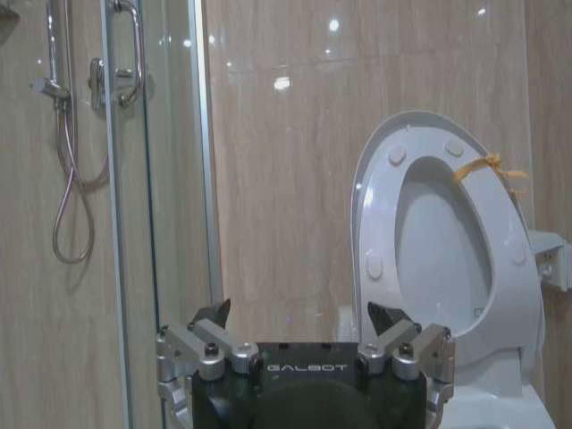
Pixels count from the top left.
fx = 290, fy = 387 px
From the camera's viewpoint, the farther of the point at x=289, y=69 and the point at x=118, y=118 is the point at x=289, y=69.
